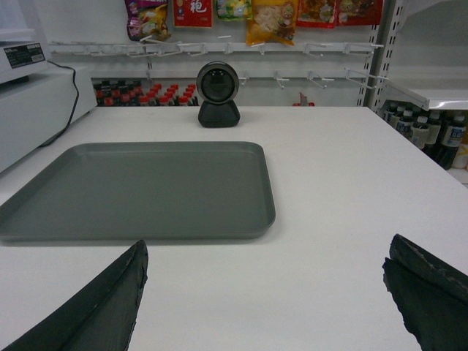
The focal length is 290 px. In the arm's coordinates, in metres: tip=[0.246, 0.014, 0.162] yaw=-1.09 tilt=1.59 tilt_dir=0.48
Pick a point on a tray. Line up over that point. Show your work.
Tray: at (187, 189)
Spot straight below the gripper: below the image
Offset right in the image ≈ -0.088 m
Offset up in the image ≈ 0.291 m
Image right, in the arm's axes = (cos(yaw), sin(yaw)) = (cos(-1.09), sin(-1.09)) = (0.462, -0.887)
Image up, in the arm's axes = (-sin(yaw), cos(yaw)) = (0.887, 0.462)
Move = offset right × image right + offset up × image up = -0.088 × (0.462, -0.887) + 0.291 × (0.887, 0.462) = (0.217, 0.212) m
New position = tip + move = (0.246, 0.014) + (0.217, 0.212) = (0.463, 0.226) m
Distance to move = √(0.217² + 0.212²) = 0.303 m
Lined up already (within 0.02 m)? 0.303 ≥ 0.02, so no
